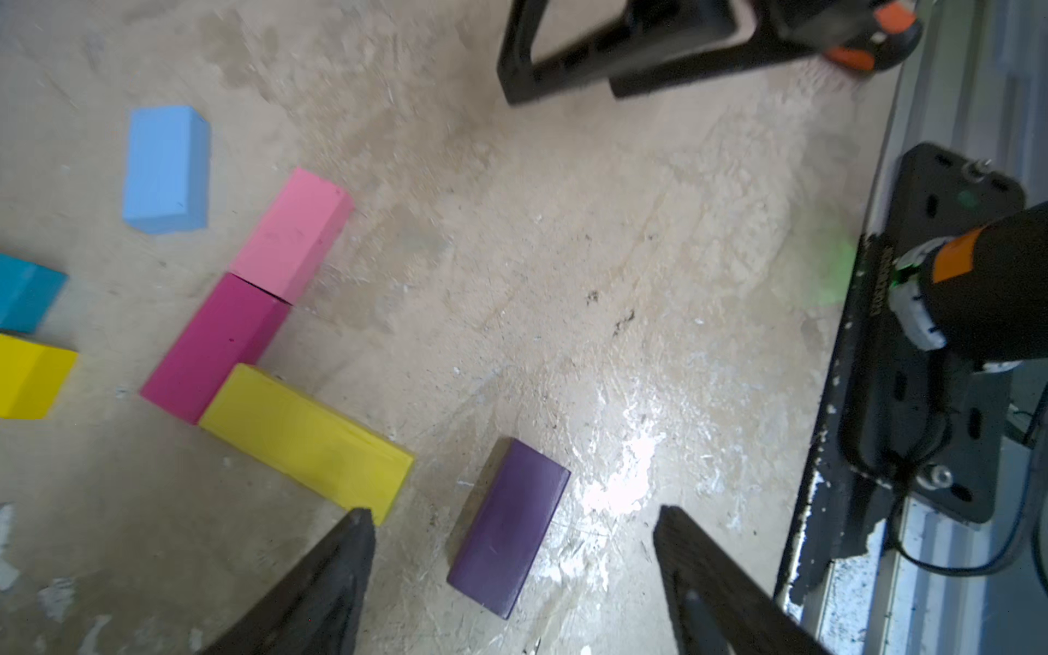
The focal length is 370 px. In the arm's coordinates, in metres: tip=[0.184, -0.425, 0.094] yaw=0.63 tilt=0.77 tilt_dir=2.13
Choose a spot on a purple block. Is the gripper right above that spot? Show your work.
Purple block: at (507, 534)
Where the gripper would land: (512, 494)
Gap right in the image ≈ -0.002 m
Gap up in the image ≈ -0.015 m
Image right, in the arm's axes = (cos(yaw), sin(yaw)) = (cos(0.63), sin(0.63)) = (0.808, 0.589)
Image up, in the arm's axes = (-sin(yaw), cos(yaw)) = (-0.589, 0.808)
Move = gap right * image right + gap up * image up = -0.002 * (0.808, 0.589) + (-0.015) * (-0.589, 0.808) = (0.007, -0.013) m
Goal = tip + move = (0.184, -0.425) + (0.007, -0.013) = (0.191, -0.438) m
Distance to move = sqrt(0.007^2 + (-0.013)^2) = 0.015 m
Lined up (within 0.02 m)? 0.015 < 0.02, so yes
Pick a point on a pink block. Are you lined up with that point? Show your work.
Pink block: at (293, 234)
Where the gripper would land: (512, 494)
Gap right in the image ≈ -0.108 m
Gap up in the image ≈ 0.112 m
Image right, in the arm's axes = (cos(yaw), sin(yaw)) = (cos(0.63), sin(0.63)) = (0.808, 0.589)
Image up, in the arm's axes = (-sin(yaw), cos(yaw)) = (-0.589, 0.808)
Move = gap right * image right + gap up * image up = -0.108 * (0.808, 0.589) + 0.112 * (-0.589, 0.808) = (-0.153, 0.027) m
Goal = tip + move = (0.184, -0.425) + (-0.153, 0.027) = (0.031, -0.398) m
Distance to move = sqrt((-0.153)^2 + 0.027^2) = 0.155 m
Lined up (within 0.02 m)? 0.155 >= 0.02, so no
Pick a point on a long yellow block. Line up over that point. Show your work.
Long yellow block: at (306, 436)
Where the gripper would land: (512, 494)
Gap right in the image ≈ -0.090 m
Gap up in the image ≈ 0.023 m
Image right, in the arm's axes = (cos(yaw), sin(yaw)) = (cos(0.63), sin(0.63)) = (0.808, 0.589)
Image up, in the arm's axes = (-sin(yaw), cos(yaw)) = (-0.589, 0.808)
Move = gap right * image right + gap up * image up = -0.090 * (0.808, 0.589) + 0.023 * (-0.589, 0.808) = (-0.086, -0.034) m
Goal = tip + move = (0.184, -0.425) + (-0.086, -0.034) = (0.098, -0.459) m
Distance to move = sqrt((-0.086)^2 + (-0.034)^2) = 0.092 m
Lined up already (within 0.02 m)? 0.092 >= 0.02, so no
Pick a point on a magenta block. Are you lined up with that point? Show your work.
Magenta block: at (216, 346)
Where the gripper would land: (512, 494)
Gap right in the image ≈ -0.132 m
Gap up in the image ≈ 0.059 m
Image right, in the arm's axes = (cos(yaw), sin(yaw)) = (cos(0.63), sin(0.63)) = (0.808, 0.589)
Image up, in the arm's axes = (-sin(yaw), cos(yaw)) = (-0.589, 0.808)
Move = gap right * image right + gap up * image up = -0.132 * (0.808, 0.589) + 0.059 * (-0.589, 0.808) = (-0.141, -0.030) m
Goal = tip + move = (0.184, -0.425) + (-0.141, -0.030) = (0.043, -0.455) m
Distance to move = sqrt((-0.141)^2 + (-0.030)^2) = 0.144 m
Lined up (within 0.02 m)? 0.144 >= 0.02, so no
